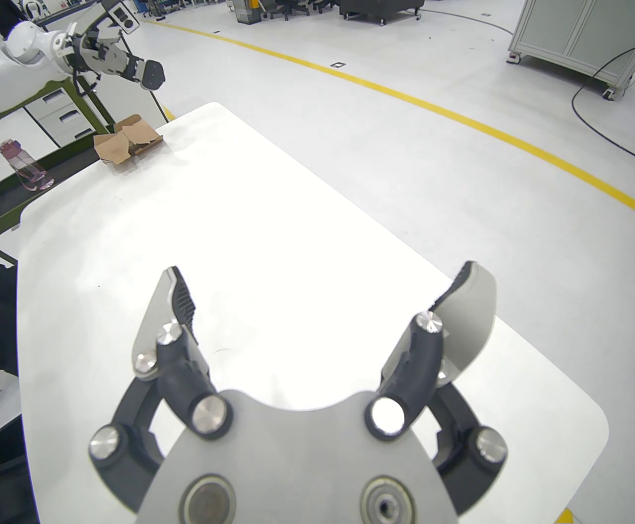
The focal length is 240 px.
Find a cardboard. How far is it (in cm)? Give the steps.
Location: (133, 135)
Endpoints: (98, 155), (150, 126)
Size in pixels = √((150 − 98)² + (155 − 126)²) = 60 px
Physical size ≈ 14.1 cm
Depth = focal length × physical size / size in pixels = 240 × 14.1 / 60 = 56.4 cm
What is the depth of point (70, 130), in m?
1.124
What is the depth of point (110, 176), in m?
0.538
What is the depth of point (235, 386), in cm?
27.8
